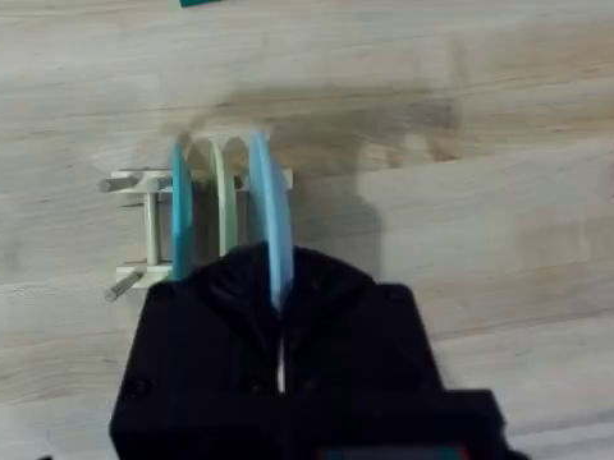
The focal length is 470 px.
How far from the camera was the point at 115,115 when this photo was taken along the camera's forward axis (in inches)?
12.92

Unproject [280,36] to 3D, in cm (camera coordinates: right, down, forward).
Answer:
(-1.9, -14.0, 33.5)

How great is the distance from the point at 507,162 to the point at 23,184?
1.176 ft

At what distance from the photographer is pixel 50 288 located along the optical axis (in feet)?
1.102

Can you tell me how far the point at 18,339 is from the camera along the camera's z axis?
33.7 centimetres

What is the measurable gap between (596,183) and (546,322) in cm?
11.4

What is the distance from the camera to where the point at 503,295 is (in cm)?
37.5

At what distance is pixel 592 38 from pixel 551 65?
36mm

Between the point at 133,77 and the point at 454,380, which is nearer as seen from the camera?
the point at 133,77

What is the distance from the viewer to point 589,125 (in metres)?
0.368

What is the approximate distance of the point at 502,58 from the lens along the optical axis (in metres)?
0.355

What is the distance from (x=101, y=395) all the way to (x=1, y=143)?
0.658 ft

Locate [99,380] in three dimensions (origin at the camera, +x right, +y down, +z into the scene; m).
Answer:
(-0.158, 0.114, 0.347)

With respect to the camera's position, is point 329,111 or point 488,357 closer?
point 329,111

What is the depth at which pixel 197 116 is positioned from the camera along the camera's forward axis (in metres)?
0.335

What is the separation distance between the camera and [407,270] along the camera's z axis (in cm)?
36.4
